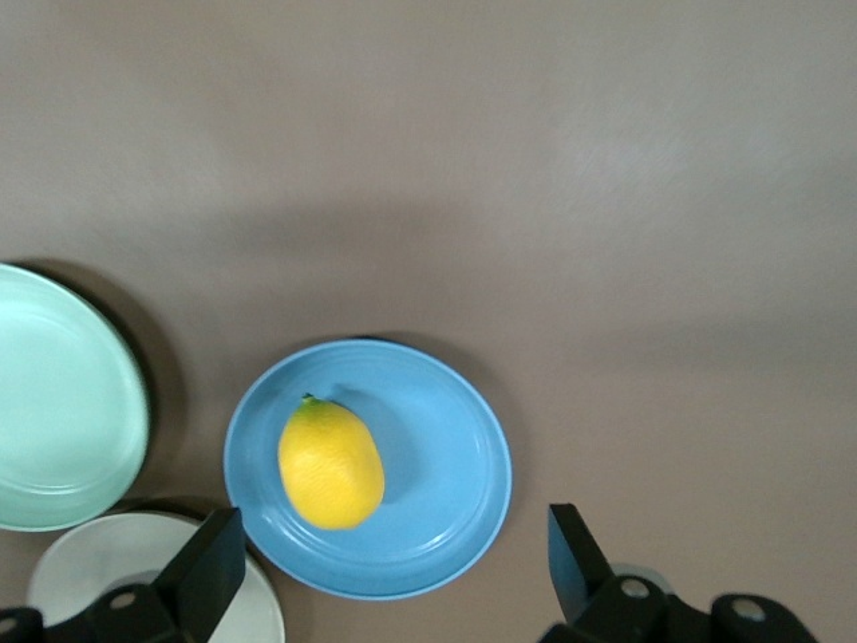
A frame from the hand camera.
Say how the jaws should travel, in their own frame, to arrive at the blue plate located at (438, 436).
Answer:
You'd move 1.7 cm to the right, 4.1 cm down and 19.3 cm forward.
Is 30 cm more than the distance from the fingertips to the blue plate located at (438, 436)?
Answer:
Yes.
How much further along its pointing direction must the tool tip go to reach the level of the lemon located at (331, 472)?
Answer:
About 14.3 cm, forward only.
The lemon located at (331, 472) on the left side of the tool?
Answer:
Yes.
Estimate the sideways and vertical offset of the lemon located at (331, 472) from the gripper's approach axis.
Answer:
To center the lemon located at (331, 472) on the tool axis, the gripper moves 4.8 cm to the left and 4.6 cm down.
